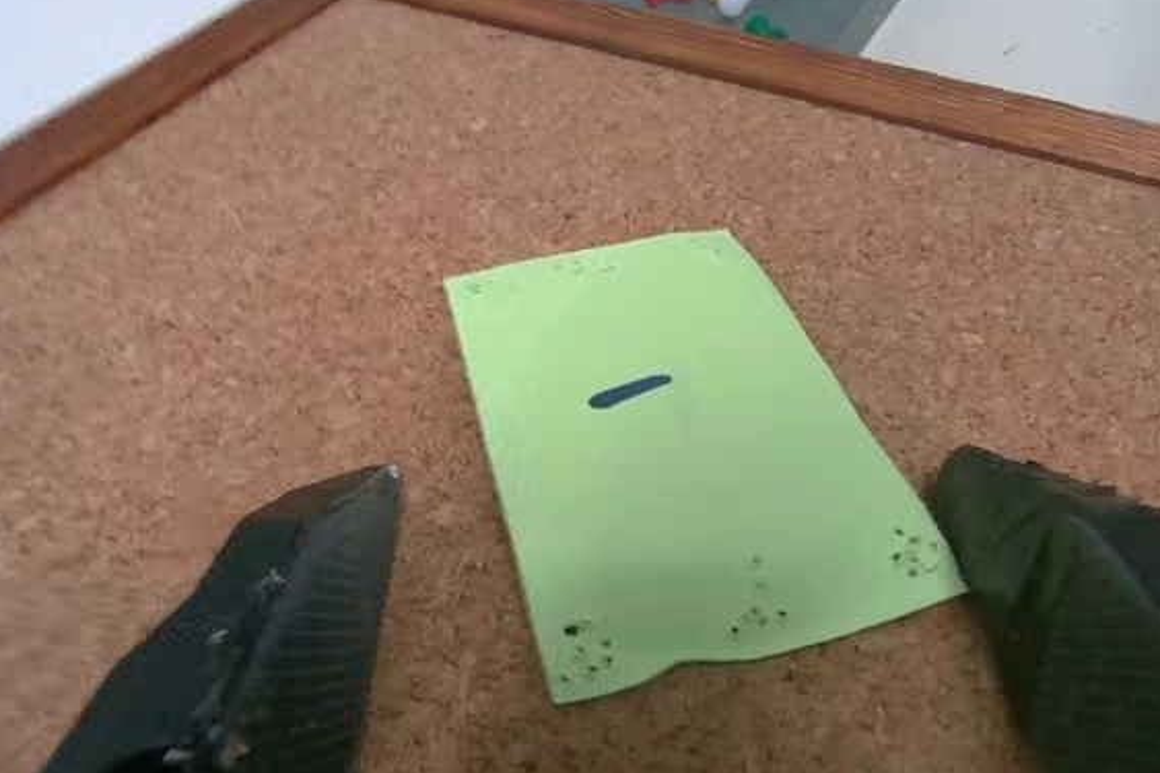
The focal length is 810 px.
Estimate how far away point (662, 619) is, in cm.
9.5
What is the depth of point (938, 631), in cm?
9.4
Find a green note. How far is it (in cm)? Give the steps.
Location: (705, 508)
Endpoints: (501, 494), (850, 406)
Size in the image = sqrt((850 - 501)^2 + (494 - 406)^2) = 360 px
Physical size ≈ 5.0 cm
Distance from the camera = focal length * physical size / size in the image = 810 * 5.0 / 360 = 11.2 cm
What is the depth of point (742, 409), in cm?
11.4
